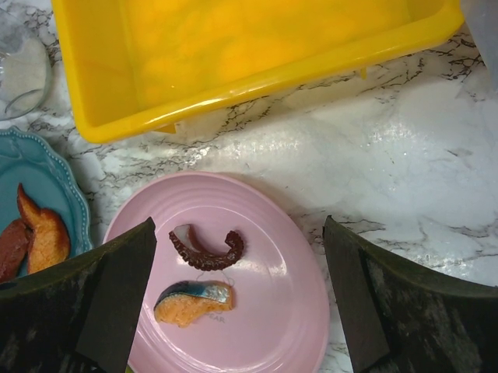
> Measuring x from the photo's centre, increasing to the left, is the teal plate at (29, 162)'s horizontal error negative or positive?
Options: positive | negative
positive
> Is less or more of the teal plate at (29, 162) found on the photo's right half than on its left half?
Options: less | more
less
